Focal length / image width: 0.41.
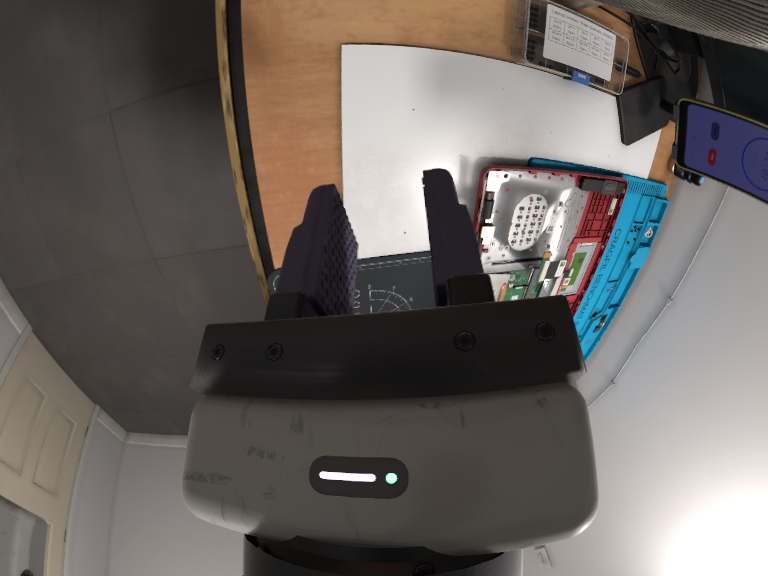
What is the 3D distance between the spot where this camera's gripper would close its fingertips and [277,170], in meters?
0.152

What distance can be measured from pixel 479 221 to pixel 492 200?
0.025 metres

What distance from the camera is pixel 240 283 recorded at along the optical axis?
1167mm

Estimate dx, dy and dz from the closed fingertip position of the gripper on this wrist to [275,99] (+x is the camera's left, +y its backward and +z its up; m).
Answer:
(0.083, -0.069, 0.110)

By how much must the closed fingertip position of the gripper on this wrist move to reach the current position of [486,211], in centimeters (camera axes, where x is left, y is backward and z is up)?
(-9.2, -14.1, 3.8)

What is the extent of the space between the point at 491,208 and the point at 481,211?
0.017 metres

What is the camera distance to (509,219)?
29.2cm

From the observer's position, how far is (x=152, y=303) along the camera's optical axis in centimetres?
112.9

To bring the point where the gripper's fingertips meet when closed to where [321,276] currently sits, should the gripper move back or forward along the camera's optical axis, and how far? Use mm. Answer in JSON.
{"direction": "back", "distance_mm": 34}

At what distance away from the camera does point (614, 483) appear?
44.9 centimetres

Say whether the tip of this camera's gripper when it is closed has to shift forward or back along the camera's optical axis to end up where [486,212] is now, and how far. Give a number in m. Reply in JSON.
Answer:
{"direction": "forward", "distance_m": 0.142}

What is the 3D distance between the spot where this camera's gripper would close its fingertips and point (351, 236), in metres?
0.018

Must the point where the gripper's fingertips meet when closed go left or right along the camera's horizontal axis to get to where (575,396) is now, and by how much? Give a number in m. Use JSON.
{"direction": "right", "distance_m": 0.037}

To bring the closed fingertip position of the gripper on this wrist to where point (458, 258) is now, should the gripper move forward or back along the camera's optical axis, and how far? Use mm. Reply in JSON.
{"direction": "back", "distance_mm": 45}

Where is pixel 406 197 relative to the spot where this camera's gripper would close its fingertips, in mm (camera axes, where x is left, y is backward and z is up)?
(-19, -140, 48)

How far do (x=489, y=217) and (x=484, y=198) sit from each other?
0.061 feet

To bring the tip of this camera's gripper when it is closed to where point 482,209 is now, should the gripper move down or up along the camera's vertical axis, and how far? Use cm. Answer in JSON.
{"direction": "up", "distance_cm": 3.7}

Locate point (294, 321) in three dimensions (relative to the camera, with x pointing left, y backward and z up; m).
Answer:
(0.022, -0.074, -0.008)

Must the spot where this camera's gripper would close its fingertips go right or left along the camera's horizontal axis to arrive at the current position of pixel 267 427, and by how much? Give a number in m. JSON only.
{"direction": "left", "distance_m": 0.026}

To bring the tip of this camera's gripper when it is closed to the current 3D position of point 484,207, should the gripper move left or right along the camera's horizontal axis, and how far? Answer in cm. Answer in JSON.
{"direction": "right", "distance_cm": 9.0}
